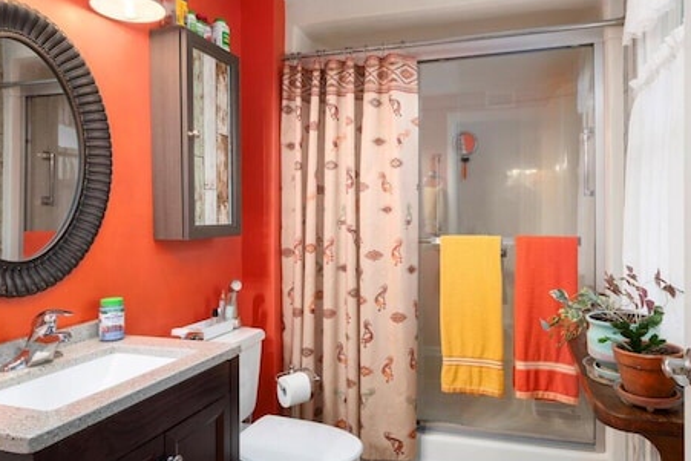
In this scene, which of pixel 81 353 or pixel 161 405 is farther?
pixel 81 353

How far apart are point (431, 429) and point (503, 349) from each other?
564mm

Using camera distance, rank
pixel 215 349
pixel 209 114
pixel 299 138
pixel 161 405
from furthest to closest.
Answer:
1. pixel 299 138
2. pixel 209 114
3. pixel 215 349
4. pixel 161 405

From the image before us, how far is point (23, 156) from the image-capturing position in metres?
1.48

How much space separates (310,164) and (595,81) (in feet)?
4.65

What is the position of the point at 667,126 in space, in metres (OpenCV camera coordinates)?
(1.03, -0.33, 1.44)

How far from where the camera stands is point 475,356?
226 centimetres

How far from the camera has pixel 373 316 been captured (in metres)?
2.34

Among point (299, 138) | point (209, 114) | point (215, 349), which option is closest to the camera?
point (215, 349)

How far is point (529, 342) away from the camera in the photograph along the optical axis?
2170 mm

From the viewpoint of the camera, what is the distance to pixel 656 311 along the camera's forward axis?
1.28 meters

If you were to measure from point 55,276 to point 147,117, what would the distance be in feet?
2.30

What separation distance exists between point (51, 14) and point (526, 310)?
2149 millimetres

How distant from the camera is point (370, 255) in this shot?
2339 millimetres

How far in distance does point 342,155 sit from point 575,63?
122cm

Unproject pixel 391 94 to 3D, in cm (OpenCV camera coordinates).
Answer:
(23, -67, 231)

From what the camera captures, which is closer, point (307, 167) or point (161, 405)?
point (161, 405)

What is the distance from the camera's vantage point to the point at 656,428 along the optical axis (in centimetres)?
108

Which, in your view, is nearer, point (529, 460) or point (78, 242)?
point (78, 242)

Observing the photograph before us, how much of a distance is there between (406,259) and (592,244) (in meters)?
0.87

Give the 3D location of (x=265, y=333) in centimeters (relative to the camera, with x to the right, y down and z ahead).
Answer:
(-41, 53, 247)

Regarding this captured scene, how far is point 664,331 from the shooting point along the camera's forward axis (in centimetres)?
146

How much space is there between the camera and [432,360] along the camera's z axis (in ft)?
8.24
